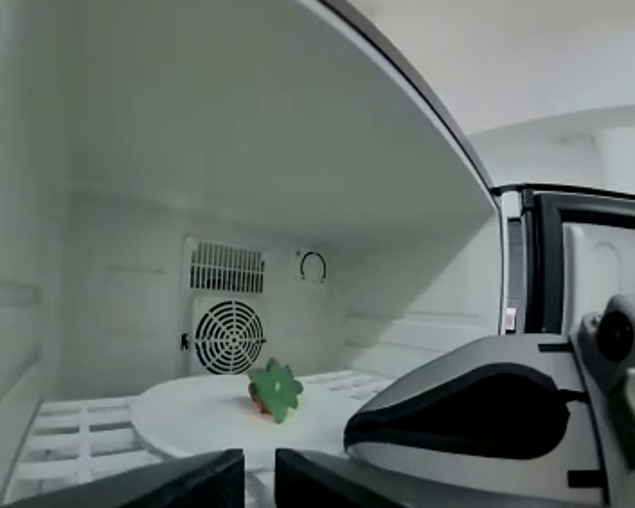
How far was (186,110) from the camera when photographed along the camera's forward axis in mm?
127

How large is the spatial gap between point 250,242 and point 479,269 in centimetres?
23.9

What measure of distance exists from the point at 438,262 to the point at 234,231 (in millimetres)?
221

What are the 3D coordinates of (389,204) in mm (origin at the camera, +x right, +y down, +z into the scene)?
(66, -46, 258)

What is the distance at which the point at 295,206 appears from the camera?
0.256m

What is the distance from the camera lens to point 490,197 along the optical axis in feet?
0.808

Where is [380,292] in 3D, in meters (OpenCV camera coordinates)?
(0.079, 0.046, 0.341)

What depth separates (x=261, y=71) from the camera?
113 millimetres

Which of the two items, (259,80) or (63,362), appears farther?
(63,362)

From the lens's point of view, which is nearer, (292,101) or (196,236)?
(292,101)

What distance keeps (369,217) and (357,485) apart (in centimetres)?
24.9

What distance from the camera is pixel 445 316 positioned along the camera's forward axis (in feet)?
0.926

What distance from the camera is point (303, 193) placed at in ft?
0.764

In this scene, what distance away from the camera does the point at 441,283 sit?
0.292 metres

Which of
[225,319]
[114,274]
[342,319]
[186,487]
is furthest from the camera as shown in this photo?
[342,319]

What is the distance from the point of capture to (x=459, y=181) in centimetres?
21.4

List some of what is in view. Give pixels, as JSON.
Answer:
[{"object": "wire shelf", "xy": [72, 442]}, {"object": "plate", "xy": [198, 420]}]

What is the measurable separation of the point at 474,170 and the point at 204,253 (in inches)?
9.61
